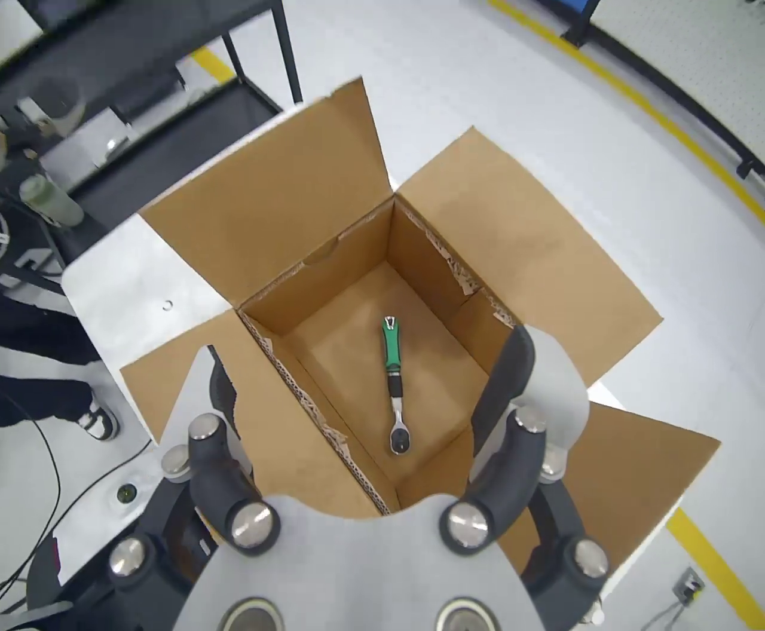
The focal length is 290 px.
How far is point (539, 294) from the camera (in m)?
0.298
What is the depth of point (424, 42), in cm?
147.4
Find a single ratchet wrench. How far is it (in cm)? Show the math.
Position in the image: (392, 382)
Edges: (392, 316), (401, 454)
Size in pixels = sqrt((401 - 392)**2 + (454 - 316)**2) = 138 px
Real size ~ 19.3 cm
Distance from the camera = focal length * real size / size in pixels = 290 * 19.3 / 138 = 40.6 cm
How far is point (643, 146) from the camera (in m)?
1.340
